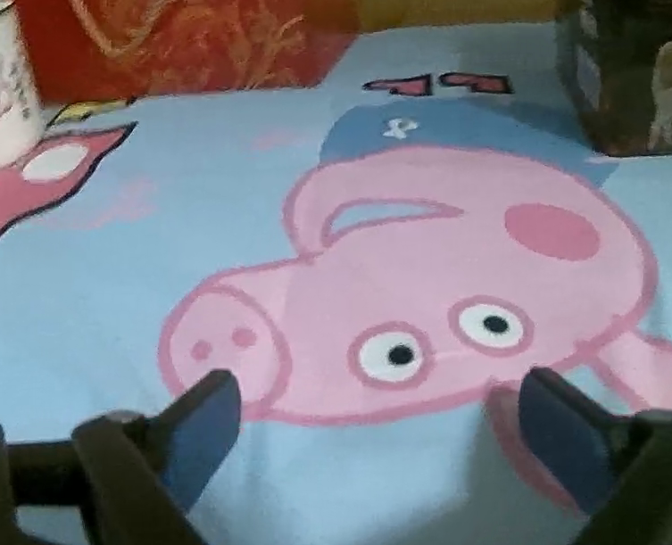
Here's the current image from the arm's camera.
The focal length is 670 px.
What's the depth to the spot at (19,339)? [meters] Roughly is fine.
0.21 m.
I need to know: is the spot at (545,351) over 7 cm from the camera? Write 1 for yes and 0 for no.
1
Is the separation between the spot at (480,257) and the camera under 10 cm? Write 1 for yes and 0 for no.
0
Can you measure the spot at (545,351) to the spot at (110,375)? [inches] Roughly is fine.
5 in.
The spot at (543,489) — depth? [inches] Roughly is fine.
5 in.
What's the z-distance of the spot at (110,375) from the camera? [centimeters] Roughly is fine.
19 cm.
